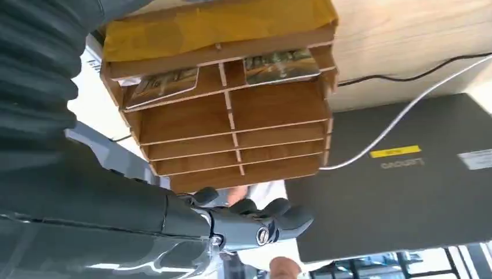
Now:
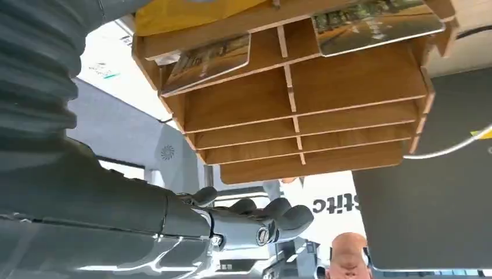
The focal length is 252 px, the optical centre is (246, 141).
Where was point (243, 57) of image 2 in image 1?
[193, 83]
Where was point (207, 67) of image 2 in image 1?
[164, 89]
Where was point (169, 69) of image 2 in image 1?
[130, 89]
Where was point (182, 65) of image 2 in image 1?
[143, 87]
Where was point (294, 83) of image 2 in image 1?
[232, 106]
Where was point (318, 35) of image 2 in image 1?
[246, 71]
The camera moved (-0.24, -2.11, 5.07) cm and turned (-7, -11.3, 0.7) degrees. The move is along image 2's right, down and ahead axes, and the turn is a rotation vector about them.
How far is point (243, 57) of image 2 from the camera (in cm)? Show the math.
Same point in image 1: (193, 83)
Lens distortion: small
Without the rotation = (193, 83) rotated by (7, 11.3, -0.7) degrees = (242, 51)
Disparity in y = 51 - 57 = -6 px, too small to triangulate
Depth by eye ≈ 14.2 cm
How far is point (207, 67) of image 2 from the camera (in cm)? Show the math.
Same point in image 1: (164, 89)
Lens distortion: small
Without the rotation = (164, 89) rotated by (7, 11.3, -0.7) degrees = (214, 60)
Disparity in x = 214 - 207 = 7 px, too small to triangulate
Depth by eye ≈ 15.2 cm
